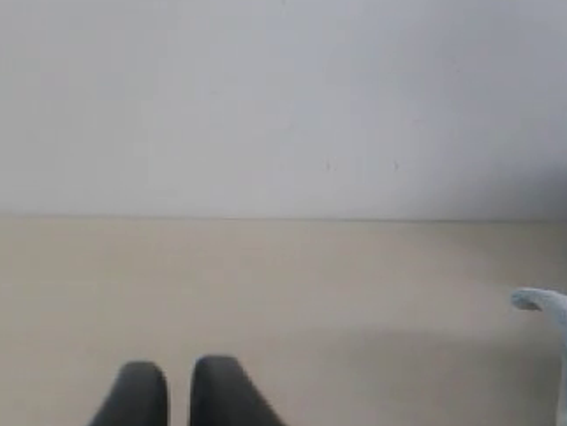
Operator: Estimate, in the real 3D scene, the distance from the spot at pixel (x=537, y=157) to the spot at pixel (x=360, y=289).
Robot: About 6.9 inches apart.
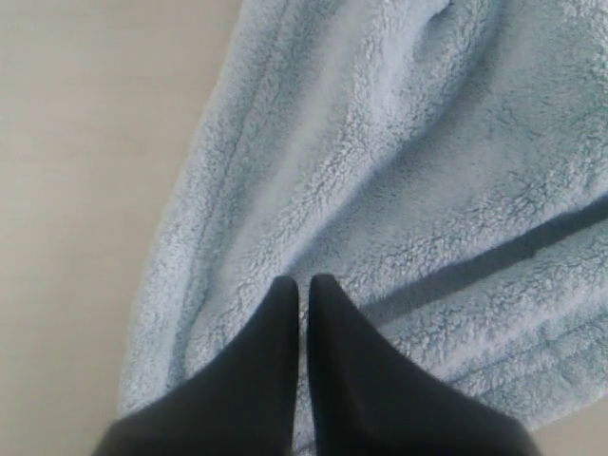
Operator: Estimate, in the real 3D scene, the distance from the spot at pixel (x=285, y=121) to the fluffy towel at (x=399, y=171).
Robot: About 1.9 inches apart.
